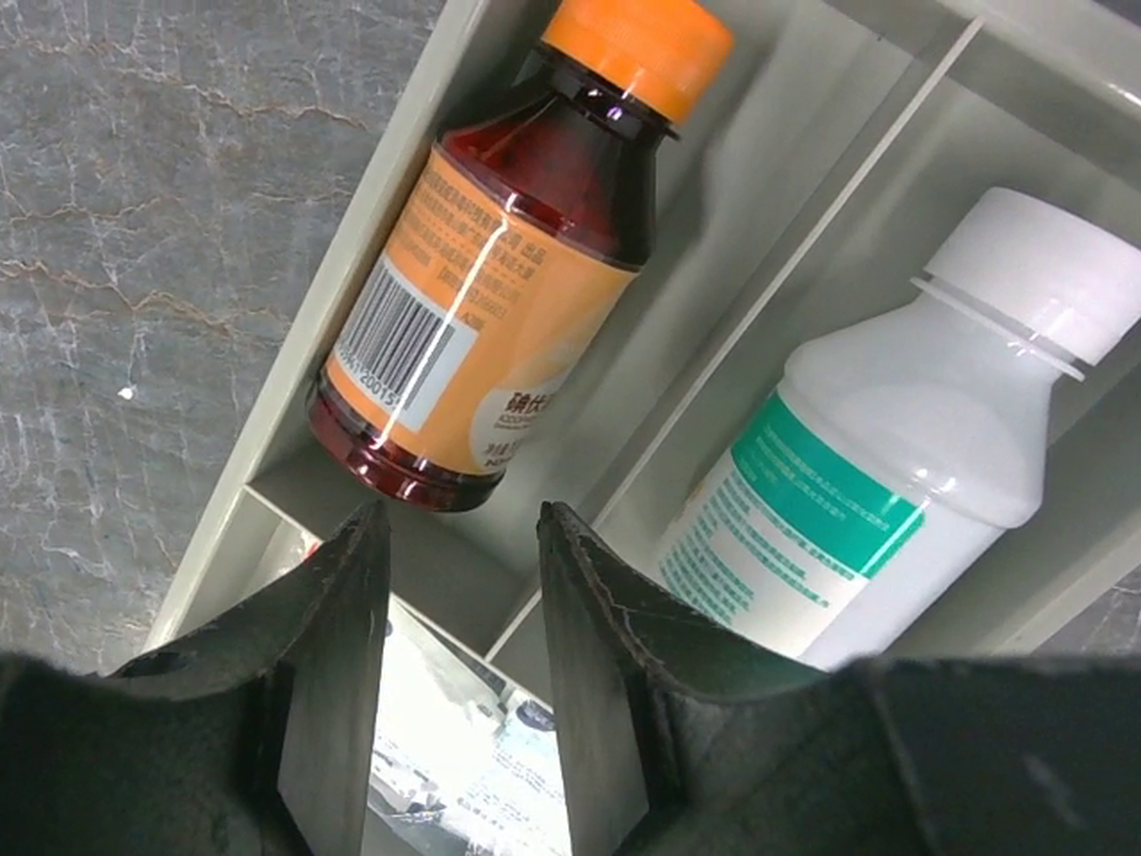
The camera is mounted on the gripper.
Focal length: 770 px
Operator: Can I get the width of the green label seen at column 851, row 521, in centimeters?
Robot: approx. 1.5 centimeters
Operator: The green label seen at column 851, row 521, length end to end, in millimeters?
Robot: approx. 31 millimeters
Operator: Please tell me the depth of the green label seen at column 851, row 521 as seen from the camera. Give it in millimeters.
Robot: approx. 123 millimeters
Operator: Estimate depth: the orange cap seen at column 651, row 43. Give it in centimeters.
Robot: approx. 11.9 centimeters
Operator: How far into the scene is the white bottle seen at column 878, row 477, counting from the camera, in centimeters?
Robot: approx. 12.1 centimeters
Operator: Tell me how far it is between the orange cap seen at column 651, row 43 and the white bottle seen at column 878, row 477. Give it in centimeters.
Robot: approx. 7.7 centimeters
